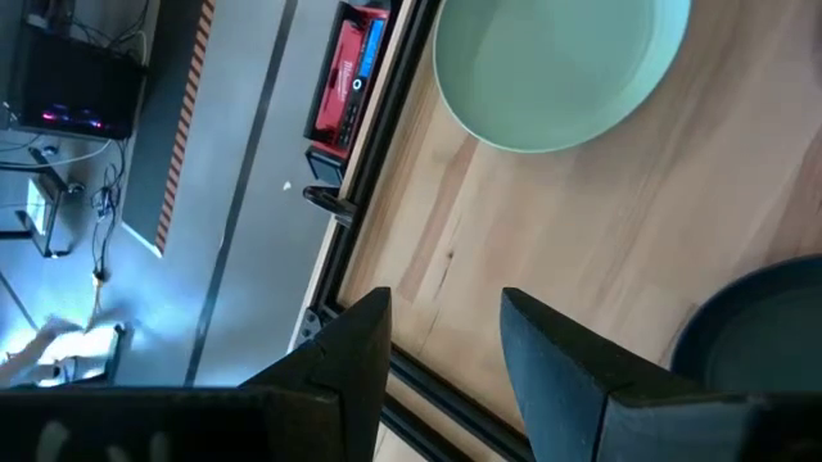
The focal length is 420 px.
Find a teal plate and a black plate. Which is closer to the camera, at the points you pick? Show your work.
Teal plate: pixel (552, 64), depth ≈ 35.7 cm
Black plate: pixel (749, 345), depth ≈ 28.1 cm
Depths: 28.1 < 35.7
Answer: black plate
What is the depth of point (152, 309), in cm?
243.8
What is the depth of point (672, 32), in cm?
28.8
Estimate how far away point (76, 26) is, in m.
2.425
